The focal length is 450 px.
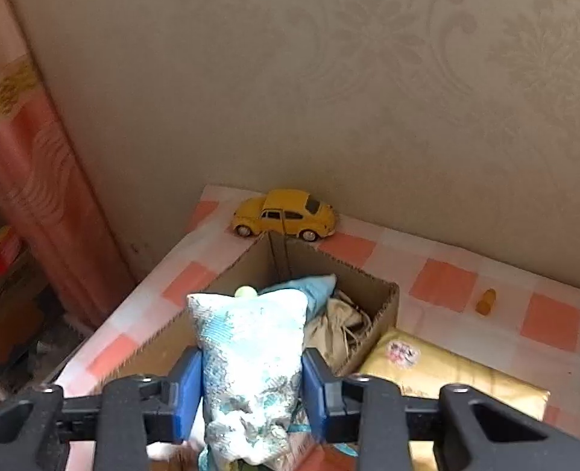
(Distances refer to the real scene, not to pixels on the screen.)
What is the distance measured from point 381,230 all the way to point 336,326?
0.166 metres

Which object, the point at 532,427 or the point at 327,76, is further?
the point at 327,76

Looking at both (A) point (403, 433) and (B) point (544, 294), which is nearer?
(A) point (403, 433)

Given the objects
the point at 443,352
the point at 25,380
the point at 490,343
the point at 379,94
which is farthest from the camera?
the point at 25,380

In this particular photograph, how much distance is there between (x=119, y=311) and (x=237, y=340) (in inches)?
14.04

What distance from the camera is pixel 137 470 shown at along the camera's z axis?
0.063 metres

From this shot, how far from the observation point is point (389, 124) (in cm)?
41.2

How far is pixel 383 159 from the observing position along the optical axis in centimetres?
44.1

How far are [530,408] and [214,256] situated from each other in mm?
355

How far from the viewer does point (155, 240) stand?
0.823 metres

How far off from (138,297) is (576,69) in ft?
1.545

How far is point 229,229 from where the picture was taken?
525 millimetres

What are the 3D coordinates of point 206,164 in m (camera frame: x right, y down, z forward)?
(-0.112, -0.097, 0.598)

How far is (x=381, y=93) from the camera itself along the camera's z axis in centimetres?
39.5

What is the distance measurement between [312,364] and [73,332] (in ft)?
3.436

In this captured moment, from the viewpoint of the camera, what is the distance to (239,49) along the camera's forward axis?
445mm

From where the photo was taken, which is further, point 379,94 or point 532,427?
point 379,94

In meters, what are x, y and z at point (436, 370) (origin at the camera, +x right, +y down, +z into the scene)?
(0.100, 0.090, 0.284)

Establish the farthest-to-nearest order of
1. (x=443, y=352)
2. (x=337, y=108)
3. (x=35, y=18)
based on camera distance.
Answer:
(x=35, y=18), (x=337, y=108), (x=443, y=352)

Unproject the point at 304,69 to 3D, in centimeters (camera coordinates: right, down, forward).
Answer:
(1.6, -16.3, 42.2)

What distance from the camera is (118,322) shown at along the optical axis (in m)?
0.438

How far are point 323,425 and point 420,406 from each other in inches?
0.95

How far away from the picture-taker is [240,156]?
0.552 metres
